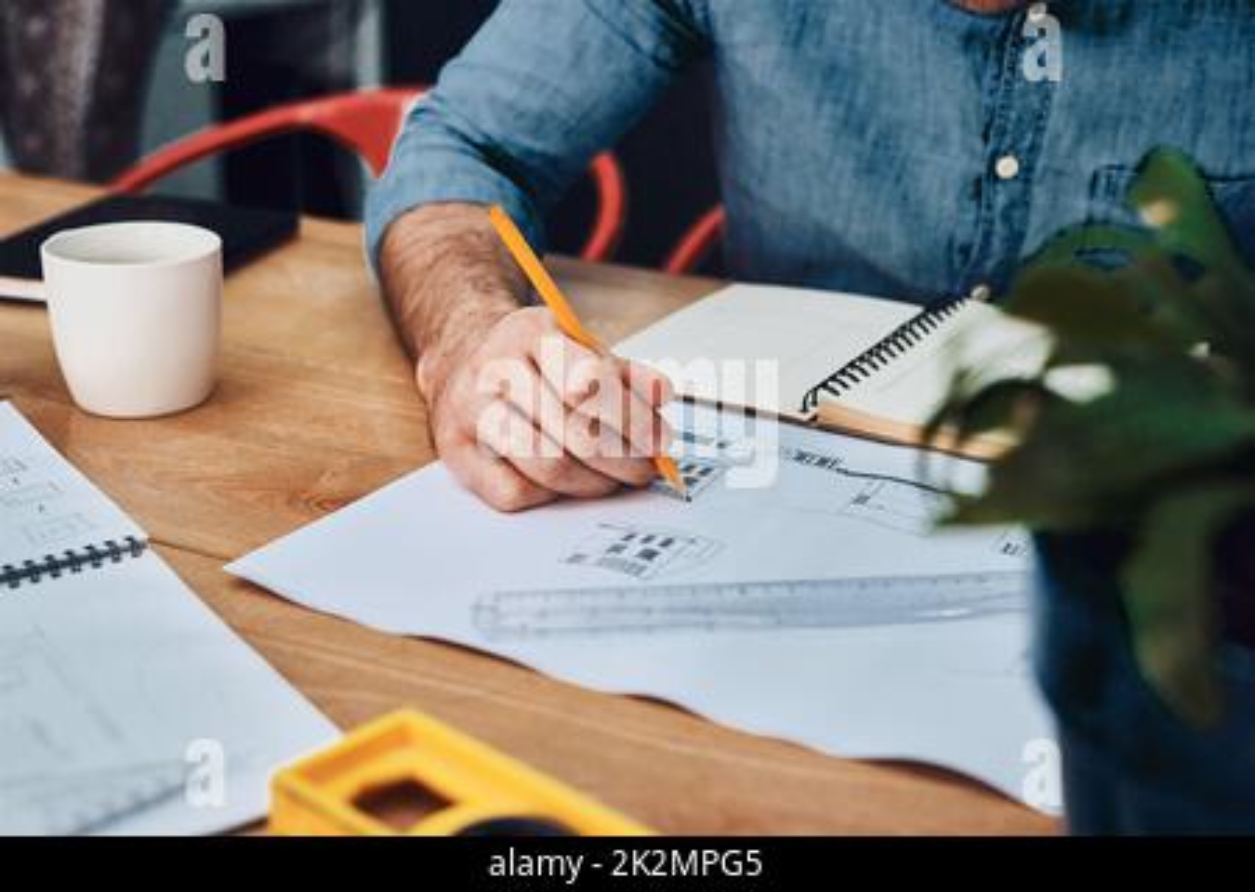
How broad is the white ceramic mug at (x=135, y=316)? Give it in meters. Return JSON. -> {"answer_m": 0.091}
Give me a length estimate for the transparent plastic ruler at (x=748, y=606). Give it in meters. Return JSON. -> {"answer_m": 0.255}
How long is the orange pencil at (x=564, y=313), as best you can tell? Give it in meters. Return JSON. -> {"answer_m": 0.187}
depth from camera for the blueprint at (x=732, y=547)
Give it in meters. Return JSON. -> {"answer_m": 1.092}
